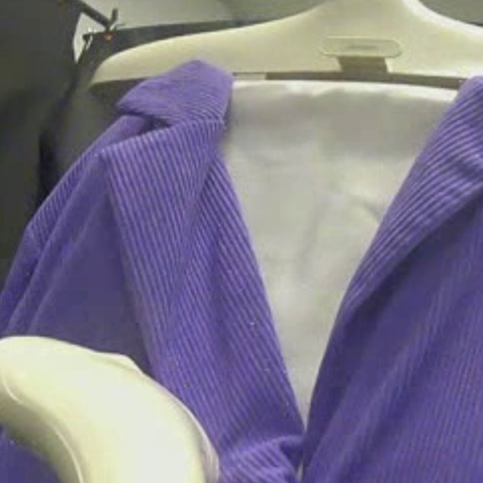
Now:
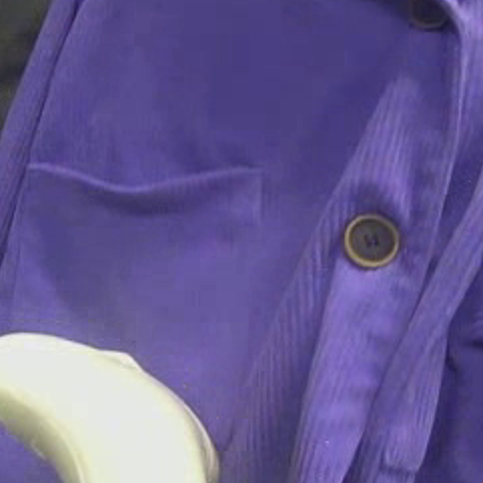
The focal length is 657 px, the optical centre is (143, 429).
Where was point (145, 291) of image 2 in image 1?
out of view
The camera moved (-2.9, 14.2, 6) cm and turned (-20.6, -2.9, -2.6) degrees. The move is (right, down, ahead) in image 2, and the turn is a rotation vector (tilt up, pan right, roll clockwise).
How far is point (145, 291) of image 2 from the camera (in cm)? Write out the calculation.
Match in image 1: out of view, so can't triangulate
Estimated depth ≈ 27.8 cm
